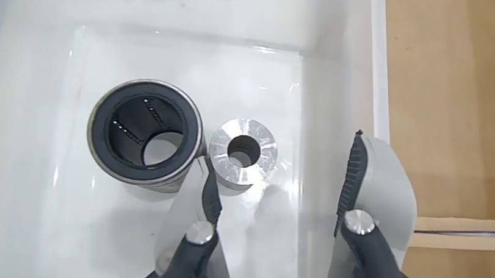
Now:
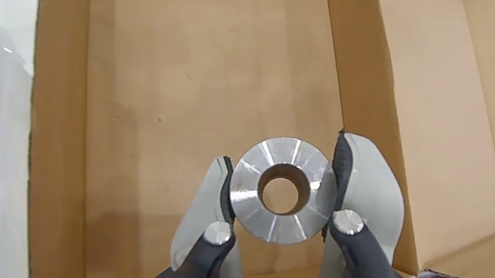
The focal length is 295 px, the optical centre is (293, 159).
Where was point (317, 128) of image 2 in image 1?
[493, 98]
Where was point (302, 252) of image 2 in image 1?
[481, 201]
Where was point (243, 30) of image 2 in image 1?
[436, 6]
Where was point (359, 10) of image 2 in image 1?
out of view
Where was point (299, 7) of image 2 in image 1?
out of view
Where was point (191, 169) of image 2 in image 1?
[400, 114]
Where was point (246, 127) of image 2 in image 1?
[440, 87]
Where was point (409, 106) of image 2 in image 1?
out of view
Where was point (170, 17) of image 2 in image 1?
out of view
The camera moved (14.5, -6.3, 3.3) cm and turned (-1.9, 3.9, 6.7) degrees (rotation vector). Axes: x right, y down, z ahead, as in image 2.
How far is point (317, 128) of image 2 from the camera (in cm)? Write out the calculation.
Same point in image 1: (493, 98)
Lens distortion: too large to triangulate
Depth: about 25.1 cm
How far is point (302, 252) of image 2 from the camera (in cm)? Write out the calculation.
Same point in image 1: (481, 201)
Lens distortion: too large to triangulate
Depth: about 23.1 cm
